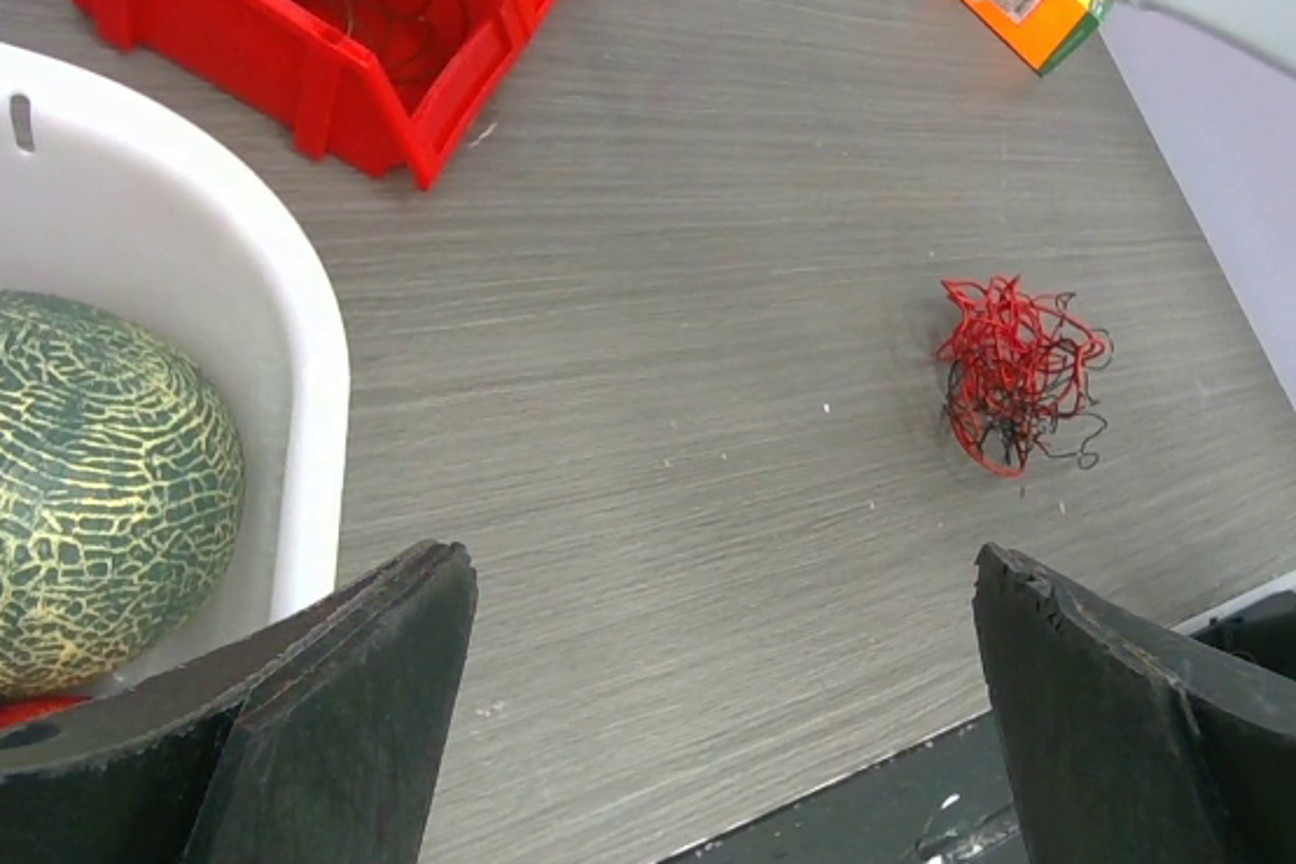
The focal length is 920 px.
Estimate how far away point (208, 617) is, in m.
0.31
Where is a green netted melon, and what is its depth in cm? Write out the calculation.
Pixel: (115, 440)
Edge pixels: (117, 318), (117, 664)
Apparent size = 664 - 318 = 346 px
True size ≈ 10.1 cm
Distance = focal length × true size / apparent size = 920 × 10.1 / 346 = 26.9 cm
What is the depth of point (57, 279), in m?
0.28
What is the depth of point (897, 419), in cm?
55.6
